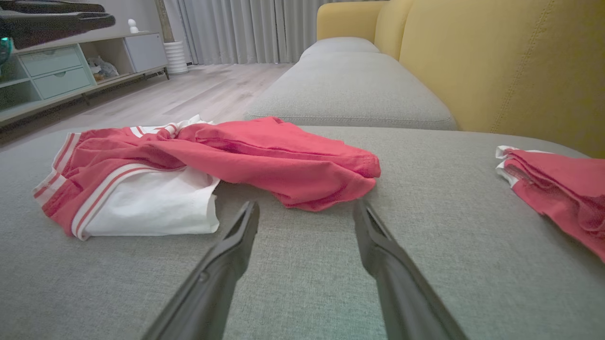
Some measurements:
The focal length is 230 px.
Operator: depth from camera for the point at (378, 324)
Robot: 14.0 centimeters
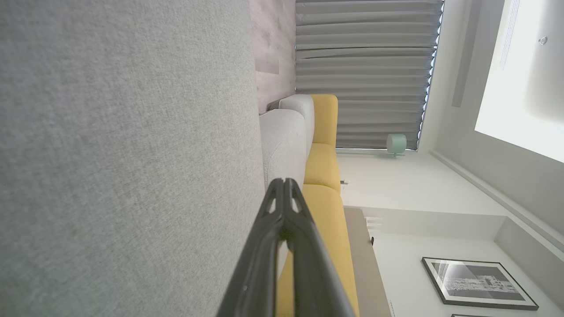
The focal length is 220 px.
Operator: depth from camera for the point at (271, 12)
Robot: 180.7 centimeters
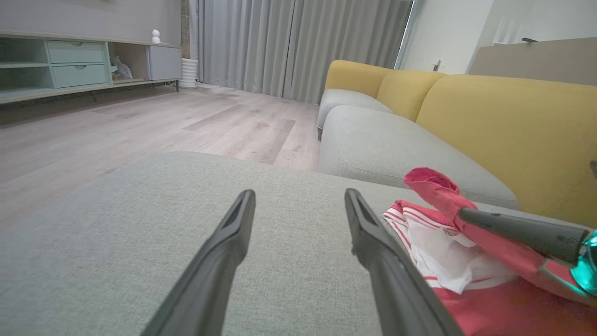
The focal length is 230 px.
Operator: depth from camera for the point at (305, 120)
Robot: 243.6 centimeters
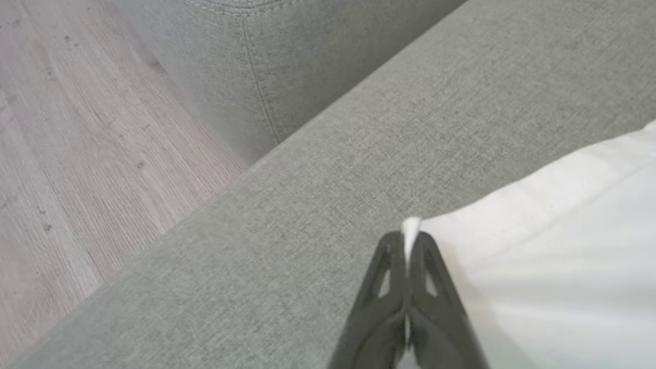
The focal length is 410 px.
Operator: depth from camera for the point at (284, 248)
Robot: 17.1 centimeters
